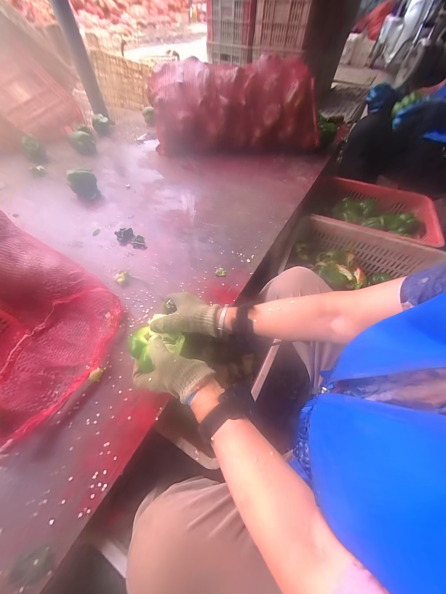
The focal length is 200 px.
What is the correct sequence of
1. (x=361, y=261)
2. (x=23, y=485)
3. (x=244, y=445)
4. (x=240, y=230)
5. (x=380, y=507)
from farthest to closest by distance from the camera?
(x=361, y=261), (x=240, y=230), (x=23, y=485), (x=244, y=445), (x=380, y=507)

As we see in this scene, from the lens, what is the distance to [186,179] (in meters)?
0.793

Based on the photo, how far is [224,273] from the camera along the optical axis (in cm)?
51.0

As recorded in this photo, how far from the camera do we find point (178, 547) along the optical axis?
0.706 feet

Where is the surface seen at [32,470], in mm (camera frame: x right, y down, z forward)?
(-289, 262, 302)

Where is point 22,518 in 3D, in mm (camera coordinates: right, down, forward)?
(-274, 303, 273)

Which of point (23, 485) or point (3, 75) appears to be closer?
point (23, 485)

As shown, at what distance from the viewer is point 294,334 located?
0.316 meters

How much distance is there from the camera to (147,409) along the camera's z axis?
34.7 centimetres

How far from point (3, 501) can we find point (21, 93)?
1446mm

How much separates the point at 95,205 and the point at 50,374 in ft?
1.846

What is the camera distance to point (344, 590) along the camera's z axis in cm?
13.4

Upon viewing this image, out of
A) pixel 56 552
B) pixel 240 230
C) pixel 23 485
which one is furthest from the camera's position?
pixel 240 230

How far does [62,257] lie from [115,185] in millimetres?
410

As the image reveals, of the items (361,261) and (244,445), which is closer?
(244,445)

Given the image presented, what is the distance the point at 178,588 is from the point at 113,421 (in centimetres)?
21.0

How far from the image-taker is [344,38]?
4.132 ft

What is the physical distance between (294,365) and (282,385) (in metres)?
0.083

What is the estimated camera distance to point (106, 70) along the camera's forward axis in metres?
1.385

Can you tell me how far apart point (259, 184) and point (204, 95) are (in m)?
0.401

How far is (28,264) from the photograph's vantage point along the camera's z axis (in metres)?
0.410

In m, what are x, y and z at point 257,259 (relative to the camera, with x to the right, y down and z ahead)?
(0.093, -0.101, 0.533)

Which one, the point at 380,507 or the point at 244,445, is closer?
the point at 380,507
